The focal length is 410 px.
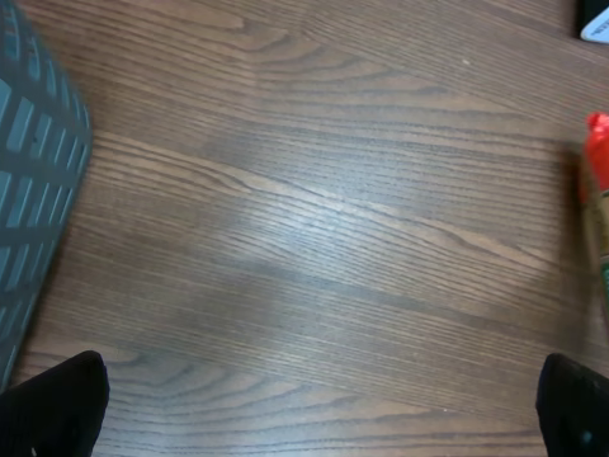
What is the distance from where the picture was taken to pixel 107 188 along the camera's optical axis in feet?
1.073

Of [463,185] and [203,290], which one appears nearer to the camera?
[203,290]

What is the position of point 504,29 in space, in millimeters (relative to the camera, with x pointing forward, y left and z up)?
(376, -186, 185)

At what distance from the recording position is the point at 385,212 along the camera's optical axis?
35.7 centimetres

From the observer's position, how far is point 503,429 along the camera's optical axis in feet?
1.218

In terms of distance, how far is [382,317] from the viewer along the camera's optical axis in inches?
14.04

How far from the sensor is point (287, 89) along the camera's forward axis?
0.346 meters

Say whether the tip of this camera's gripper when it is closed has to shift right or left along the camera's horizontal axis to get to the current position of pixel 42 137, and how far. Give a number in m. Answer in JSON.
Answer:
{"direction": "left", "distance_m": 0.139}

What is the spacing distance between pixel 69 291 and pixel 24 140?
160mm

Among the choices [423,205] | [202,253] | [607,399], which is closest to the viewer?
[607,399]

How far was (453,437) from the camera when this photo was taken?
1.196 ft

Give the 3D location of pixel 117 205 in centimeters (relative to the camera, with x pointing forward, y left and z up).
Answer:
(32.8, 14.7, 1.8)

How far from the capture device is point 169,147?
333 millimetres

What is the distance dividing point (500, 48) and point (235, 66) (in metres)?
0.244

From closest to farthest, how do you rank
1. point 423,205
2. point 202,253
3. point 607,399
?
point 607,399 < point 202,253 < point 423,205

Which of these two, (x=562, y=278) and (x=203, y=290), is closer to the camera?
(x=203, y=290)

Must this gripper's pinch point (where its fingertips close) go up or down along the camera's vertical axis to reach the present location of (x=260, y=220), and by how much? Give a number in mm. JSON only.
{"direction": "up", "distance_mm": 41}

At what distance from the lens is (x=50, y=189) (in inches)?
10.00

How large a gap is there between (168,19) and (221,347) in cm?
26.8

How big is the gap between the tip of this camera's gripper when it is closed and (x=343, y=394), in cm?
28.0

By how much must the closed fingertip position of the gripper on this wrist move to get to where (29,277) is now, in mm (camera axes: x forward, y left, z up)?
(175, 180, 2)

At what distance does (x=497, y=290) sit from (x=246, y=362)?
23.4 centimetres

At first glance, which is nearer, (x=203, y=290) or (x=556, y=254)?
(x=203, y=290)

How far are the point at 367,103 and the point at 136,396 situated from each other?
307 mm

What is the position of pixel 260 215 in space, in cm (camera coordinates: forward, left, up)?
(34.3, 3.6, 1.1)

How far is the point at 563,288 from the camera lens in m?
0.382

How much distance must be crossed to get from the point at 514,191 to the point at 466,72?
0.117 metres
